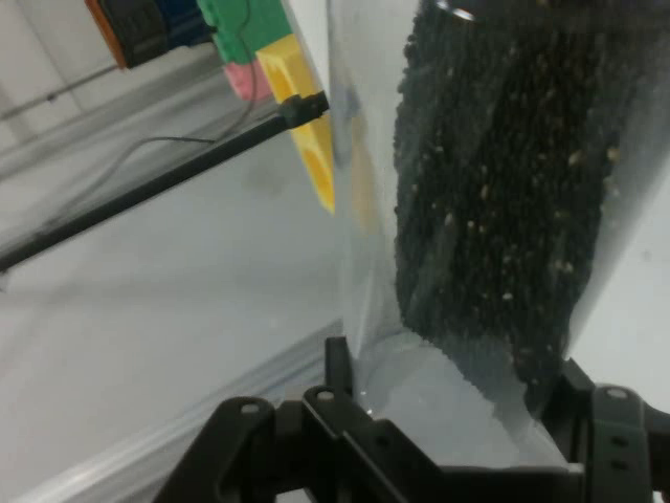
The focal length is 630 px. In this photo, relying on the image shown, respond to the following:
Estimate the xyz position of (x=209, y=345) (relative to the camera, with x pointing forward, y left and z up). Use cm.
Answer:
(123.6, 24.5, -18.4)

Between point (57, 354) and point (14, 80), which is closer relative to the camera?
point (57, 354)

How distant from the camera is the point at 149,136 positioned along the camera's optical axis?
8.865ft

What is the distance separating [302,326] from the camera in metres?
1.198

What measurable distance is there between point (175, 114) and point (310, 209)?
1.534 m

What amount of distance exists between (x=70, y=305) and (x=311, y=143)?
2.798 feet

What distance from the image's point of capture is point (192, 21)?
2667mm

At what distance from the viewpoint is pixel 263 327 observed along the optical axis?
1.233 m

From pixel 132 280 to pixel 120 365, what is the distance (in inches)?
12.88

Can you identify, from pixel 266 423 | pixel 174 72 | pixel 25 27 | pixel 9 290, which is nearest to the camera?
pixel 266 423

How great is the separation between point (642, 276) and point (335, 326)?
2.411ft

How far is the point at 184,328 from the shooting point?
51.55 inches

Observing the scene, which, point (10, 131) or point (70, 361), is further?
point (10, 131)

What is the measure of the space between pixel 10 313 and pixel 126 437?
2.453ft

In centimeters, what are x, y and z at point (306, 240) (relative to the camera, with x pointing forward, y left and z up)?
(145.0, 6.8, 2.4)

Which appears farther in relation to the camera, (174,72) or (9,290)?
(174,72)

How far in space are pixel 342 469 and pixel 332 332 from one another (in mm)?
950

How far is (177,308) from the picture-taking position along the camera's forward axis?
4.540 feet

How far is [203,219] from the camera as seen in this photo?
1710mm

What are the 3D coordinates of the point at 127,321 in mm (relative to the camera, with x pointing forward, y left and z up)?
(1399, 458, -155)

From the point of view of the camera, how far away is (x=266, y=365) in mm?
1039

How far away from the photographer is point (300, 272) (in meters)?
1.350

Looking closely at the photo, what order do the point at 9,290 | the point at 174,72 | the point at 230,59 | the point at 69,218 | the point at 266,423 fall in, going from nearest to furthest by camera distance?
1. the point at 266,423
2. the point at 69,218
3. the point at 9,290
4. the point at 230,59
5. the point at 174,72
